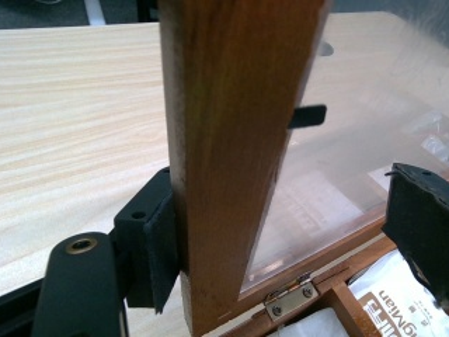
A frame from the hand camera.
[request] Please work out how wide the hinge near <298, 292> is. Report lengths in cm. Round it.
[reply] 1cm.
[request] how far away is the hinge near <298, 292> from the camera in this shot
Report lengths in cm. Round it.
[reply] 13cm.
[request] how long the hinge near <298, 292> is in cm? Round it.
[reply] 2cm.
